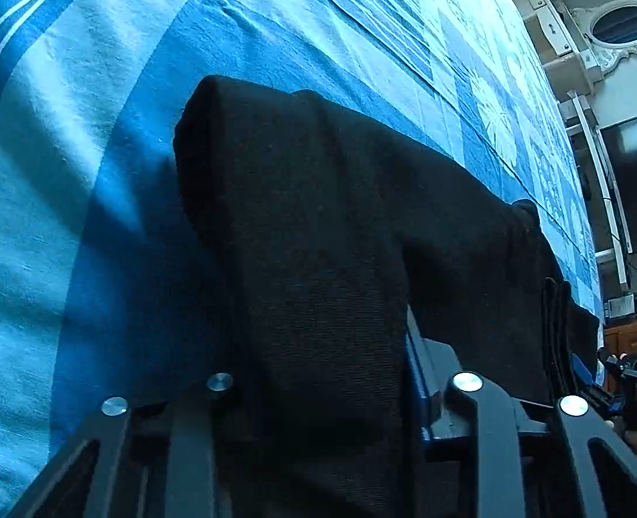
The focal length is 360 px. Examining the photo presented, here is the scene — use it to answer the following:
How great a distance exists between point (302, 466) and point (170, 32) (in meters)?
0.153

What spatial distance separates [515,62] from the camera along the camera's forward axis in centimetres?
59.7

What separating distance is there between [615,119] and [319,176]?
2.762m

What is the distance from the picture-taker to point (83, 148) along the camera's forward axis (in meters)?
0.086

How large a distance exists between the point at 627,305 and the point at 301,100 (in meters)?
2.070

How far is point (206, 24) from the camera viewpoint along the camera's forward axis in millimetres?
123

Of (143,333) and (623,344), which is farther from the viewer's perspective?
(623,344)

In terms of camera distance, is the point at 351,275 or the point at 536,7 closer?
the point at 351,275

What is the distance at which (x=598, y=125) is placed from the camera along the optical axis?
1.769 metres

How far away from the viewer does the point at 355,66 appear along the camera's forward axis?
18.7 cm

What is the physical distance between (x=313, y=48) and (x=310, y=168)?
0.115 meters

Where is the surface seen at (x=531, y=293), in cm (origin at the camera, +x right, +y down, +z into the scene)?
(18.1, 3.3, 26.8)

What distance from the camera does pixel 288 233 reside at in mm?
83

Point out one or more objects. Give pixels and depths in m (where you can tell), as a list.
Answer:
- black pants (346, 210): 0.093 m
- blue patterned bedspread (25, 111)

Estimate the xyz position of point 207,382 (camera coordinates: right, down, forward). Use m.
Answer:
(-0.028, 0.031, 0.083)

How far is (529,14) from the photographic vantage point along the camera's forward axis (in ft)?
6.342

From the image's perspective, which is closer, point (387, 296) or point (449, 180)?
point (387, 296)

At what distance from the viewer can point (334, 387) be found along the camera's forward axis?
7.7cm
